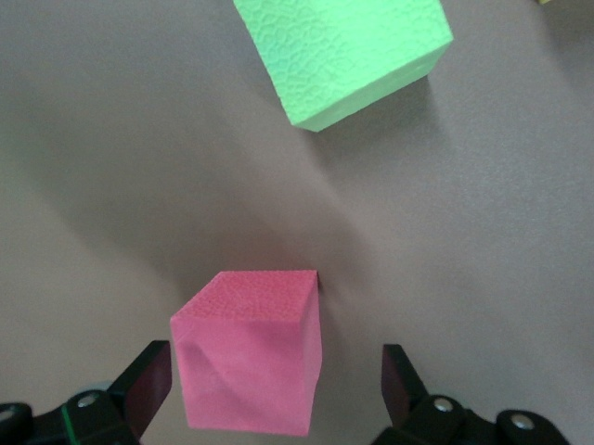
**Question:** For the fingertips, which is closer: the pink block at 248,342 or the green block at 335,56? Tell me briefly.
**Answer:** Nearer: the pink block

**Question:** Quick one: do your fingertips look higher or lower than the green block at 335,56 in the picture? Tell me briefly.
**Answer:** The fingertips are lower in the picture.

